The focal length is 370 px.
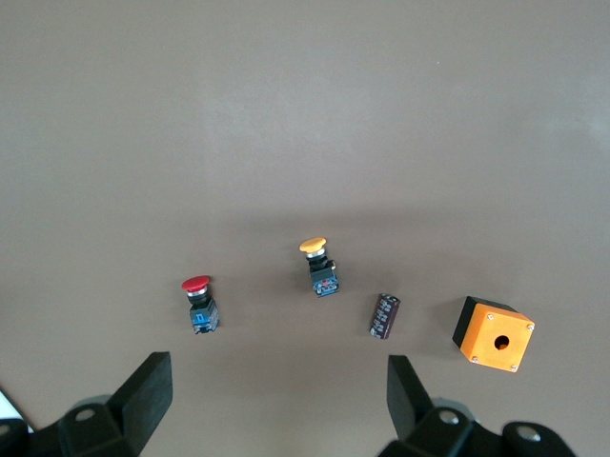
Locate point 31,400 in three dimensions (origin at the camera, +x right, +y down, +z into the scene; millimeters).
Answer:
(-445, 276, 591)

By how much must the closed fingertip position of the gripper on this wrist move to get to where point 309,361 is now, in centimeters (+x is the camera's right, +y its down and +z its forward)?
(1.4, 14.8, 41.7)

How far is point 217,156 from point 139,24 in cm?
20.0

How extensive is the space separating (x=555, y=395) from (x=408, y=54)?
0.581m

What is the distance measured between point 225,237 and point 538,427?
483 millimetres

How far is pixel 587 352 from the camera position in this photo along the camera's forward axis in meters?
0.580

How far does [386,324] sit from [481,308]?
13.5cm

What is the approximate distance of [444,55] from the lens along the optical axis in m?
0.497

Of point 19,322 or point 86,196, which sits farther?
point 19,322

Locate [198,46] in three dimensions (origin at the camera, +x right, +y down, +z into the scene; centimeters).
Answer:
(-14.6, -24.8, 49.4)

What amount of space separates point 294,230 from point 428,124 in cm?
24.2

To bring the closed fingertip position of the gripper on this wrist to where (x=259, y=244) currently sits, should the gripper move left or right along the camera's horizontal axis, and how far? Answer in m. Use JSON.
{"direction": "left", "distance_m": 0.059}

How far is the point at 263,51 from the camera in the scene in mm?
495

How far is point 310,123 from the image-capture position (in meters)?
0.513

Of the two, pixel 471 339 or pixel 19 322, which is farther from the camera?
pixel 19 322

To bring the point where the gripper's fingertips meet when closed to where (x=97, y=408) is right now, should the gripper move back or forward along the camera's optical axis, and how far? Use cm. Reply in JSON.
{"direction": "back", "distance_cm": 5.4}

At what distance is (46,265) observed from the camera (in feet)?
1.804

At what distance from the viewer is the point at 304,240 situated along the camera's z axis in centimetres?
54.4

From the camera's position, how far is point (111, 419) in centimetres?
10.9

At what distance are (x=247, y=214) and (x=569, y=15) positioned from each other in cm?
51.3

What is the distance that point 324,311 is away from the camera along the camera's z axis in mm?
565

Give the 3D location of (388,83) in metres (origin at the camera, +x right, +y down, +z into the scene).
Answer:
(0.111, -0.201, 0.503)

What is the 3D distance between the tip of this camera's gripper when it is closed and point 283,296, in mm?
400

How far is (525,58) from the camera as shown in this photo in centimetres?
49.8
